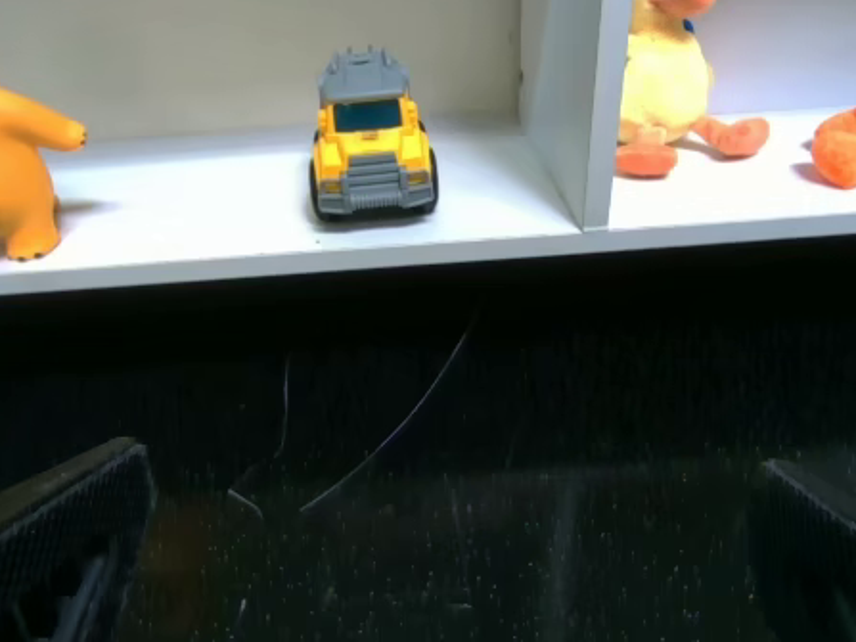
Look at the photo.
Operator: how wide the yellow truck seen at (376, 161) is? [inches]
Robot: 2.2
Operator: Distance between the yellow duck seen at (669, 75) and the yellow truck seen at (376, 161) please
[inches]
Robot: 6.7
